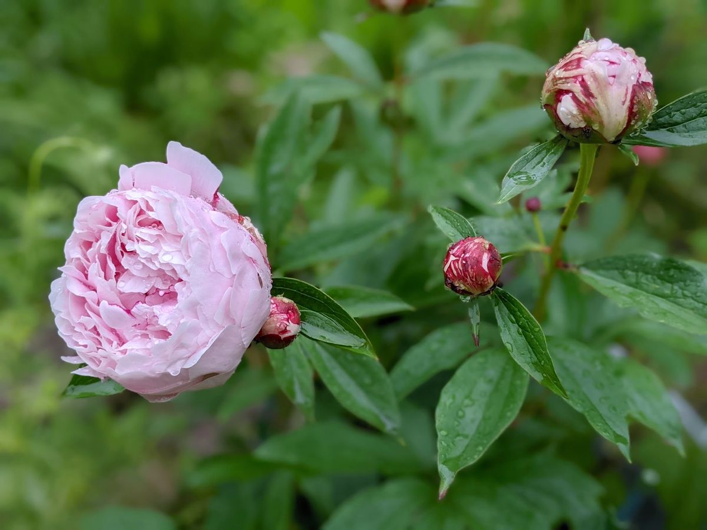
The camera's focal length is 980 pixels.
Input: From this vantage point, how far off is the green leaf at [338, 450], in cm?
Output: about 55.1 centimetres
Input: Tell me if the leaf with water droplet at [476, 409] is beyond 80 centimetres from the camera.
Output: no
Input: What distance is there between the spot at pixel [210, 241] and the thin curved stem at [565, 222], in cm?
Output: about 15.5 centimetres
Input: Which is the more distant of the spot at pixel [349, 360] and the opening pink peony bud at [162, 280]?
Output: the spot at pixel [349, 360]
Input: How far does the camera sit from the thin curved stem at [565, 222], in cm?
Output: about 42.2 centimetres
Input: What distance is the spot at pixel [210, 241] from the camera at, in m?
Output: about 0.368 metres
